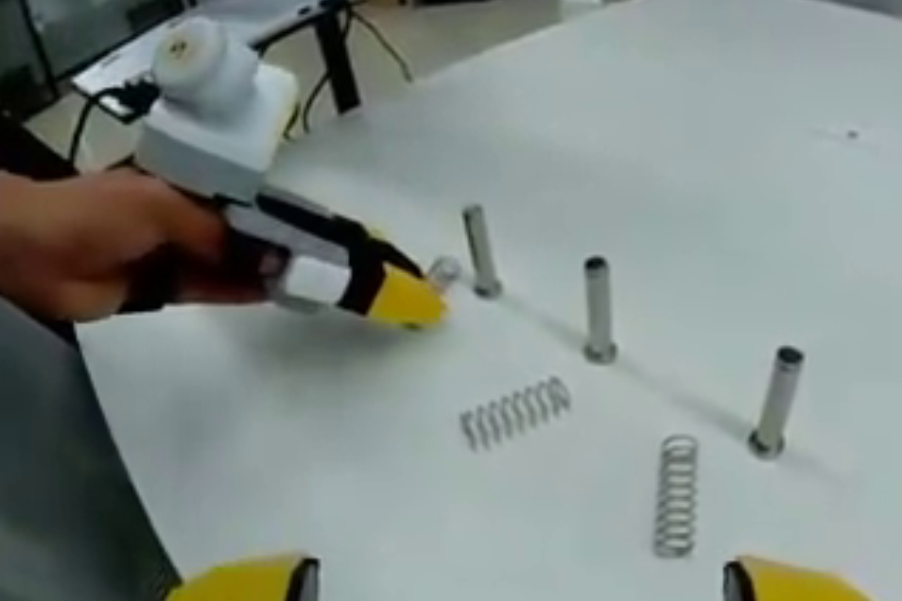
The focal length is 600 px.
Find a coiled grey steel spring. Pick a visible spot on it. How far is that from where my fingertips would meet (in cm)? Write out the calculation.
Where the fingertips would meet: pixel (524, 581), depth ≈ 12.5 cm
Coiled grey steel spring: pixel (531, 406), depth ≈ 28.8 cm
Ahead = object depth − fingertip depth = 28.8 − 12.5 = 16.3 cm
Right of the fingertips ≈ 0.8 cm
Down from the fingertips ≈ -1.4 cm
Total distance = √(ahead² + right² + down²) = √(16.3² + 0.8² + (-1.4)²) = 16.4 cm
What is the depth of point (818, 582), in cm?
8.7
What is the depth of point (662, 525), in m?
0.229
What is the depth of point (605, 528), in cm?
23.3
